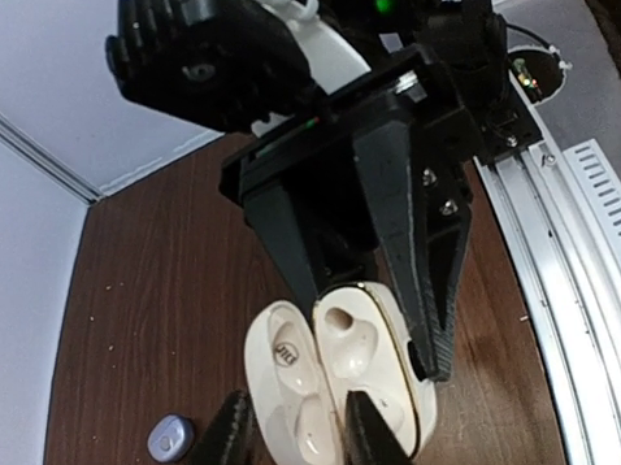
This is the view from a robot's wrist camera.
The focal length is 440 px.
How far must the jaws travel forward to reach the level of the charging case near (302, 372)?
A: 1.3 in
B: 0.6 in
Answer: B
